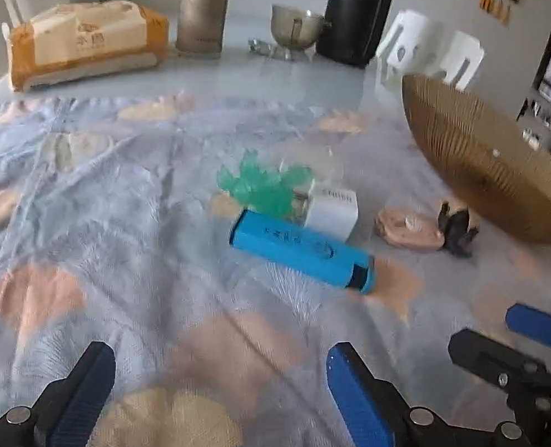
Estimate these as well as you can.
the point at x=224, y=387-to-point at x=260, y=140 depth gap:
15.3 centimeters.
